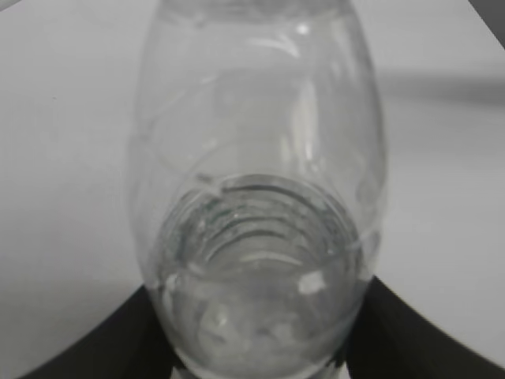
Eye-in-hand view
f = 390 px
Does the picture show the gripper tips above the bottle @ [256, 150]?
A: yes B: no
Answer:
B
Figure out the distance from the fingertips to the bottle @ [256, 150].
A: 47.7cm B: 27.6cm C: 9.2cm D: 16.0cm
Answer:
D
